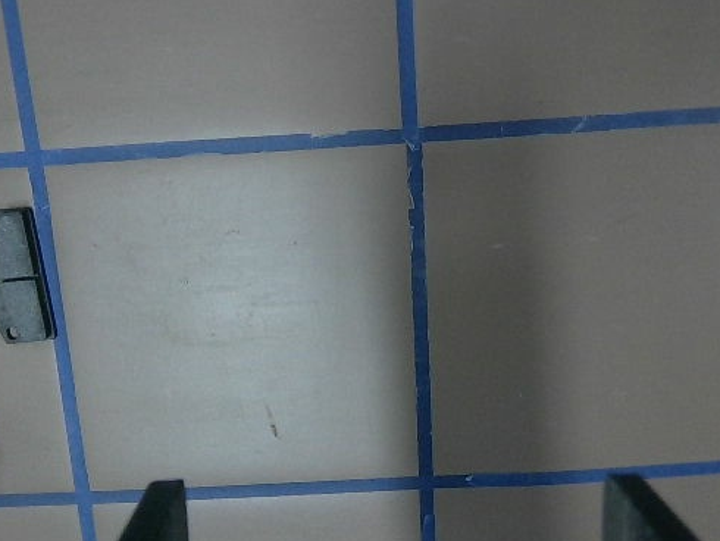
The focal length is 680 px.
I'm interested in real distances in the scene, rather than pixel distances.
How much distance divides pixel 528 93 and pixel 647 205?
0.344 ft

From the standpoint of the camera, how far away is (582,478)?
48.1 centimetres

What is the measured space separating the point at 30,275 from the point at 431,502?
31.0 cm

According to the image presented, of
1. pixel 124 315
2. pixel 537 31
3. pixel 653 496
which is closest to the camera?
pixel 653 496

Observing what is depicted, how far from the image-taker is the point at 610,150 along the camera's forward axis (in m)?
0.426

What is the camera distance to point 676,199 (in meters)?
0.434

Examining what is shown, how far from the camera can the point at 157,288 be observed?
1.457ft

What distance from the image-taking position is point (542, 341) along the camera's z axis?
0.456 metres

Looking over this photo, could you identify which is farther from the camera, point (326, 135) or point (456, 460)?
point (456, 460)

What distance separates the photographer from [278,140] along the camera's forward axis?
42.1 centimetres

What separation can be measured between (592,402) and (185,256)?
0.289 meters

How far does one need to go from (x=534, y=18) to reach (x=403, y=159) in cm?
11.4

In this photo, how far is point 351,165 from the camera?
0.426 m

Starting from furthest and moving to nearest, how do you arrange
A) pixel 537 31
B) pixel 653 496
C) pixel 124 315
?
pixel 124 315
pixel 537 31
pixel 653 496

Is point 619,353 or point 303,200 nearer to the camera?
point 303,200

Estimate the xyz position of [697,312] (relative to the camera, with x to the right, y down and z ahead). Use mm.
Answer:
(221, 27, 453)

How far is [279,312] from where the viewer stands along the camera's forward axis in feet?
1.474

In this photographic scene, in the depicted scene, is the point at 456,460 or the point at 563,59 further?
the point at 456,460

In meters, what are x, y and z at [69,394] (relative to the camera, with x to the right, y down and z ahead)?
(-0.198, 0.085, 0.462)

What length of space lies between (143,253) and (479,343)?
22.9 centimetres

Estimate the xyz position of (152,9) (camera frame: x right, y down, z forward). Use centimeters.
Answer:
(-12.6, -15.8, 40.1)

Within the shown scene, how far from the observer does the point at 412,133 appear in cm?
42.2

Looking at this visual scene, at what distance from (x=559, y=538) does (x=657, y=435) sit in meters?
0.100
